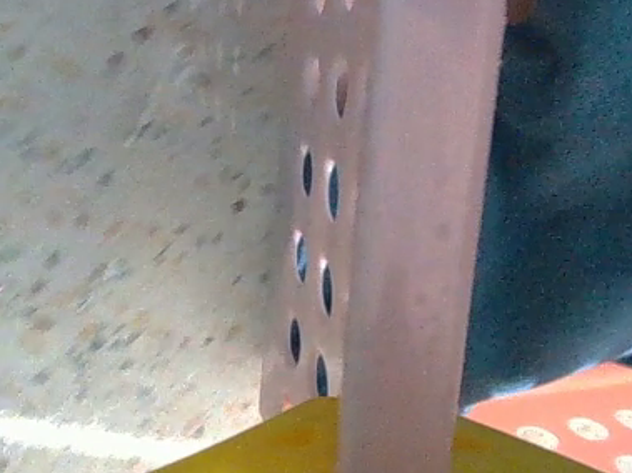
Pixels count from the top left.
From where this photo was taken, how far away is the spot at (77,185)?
About 0.125 m.
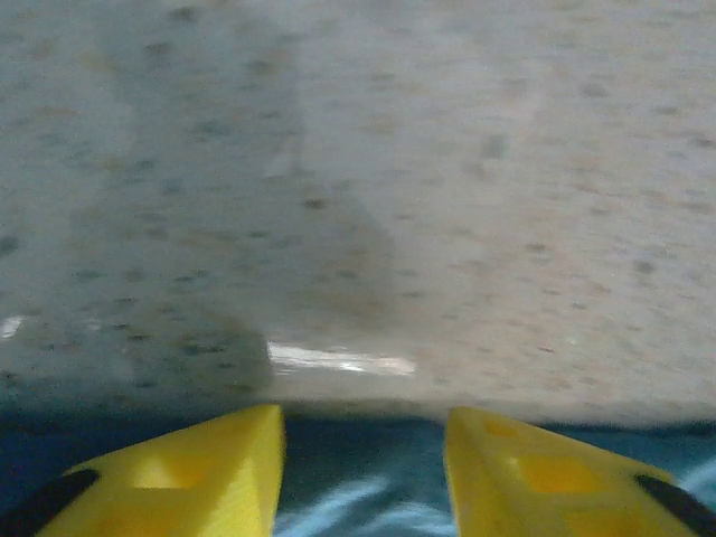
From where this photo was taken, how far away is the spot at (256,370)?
About 0.097 m.
